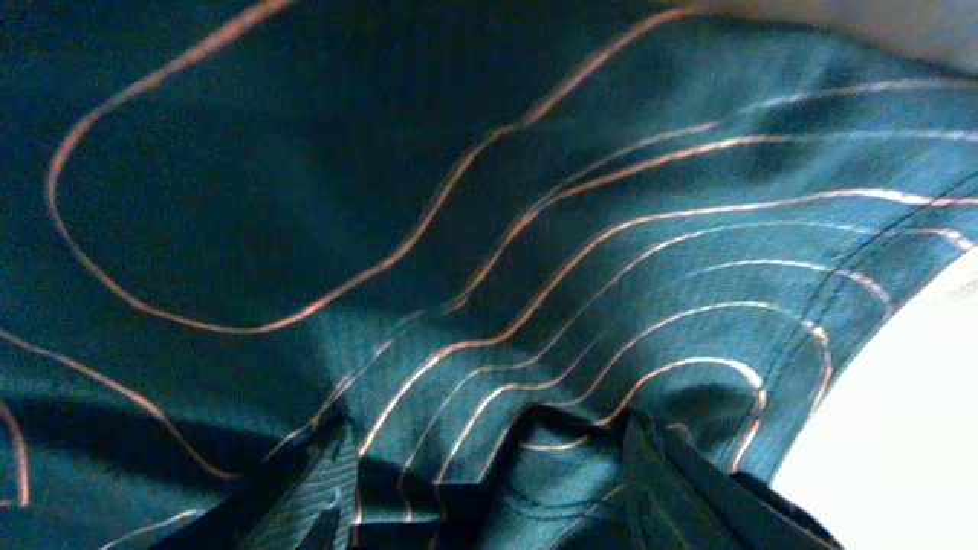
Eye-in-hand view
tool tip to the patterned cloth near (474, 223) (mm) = 48
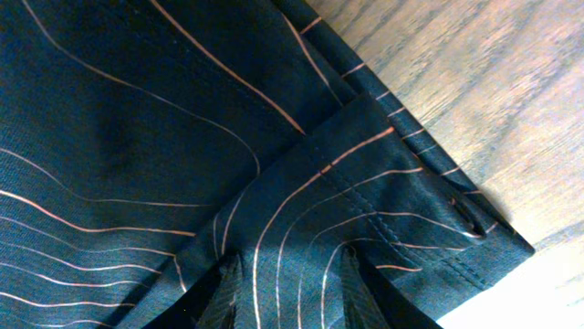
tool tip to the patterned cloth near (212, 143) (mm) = 47
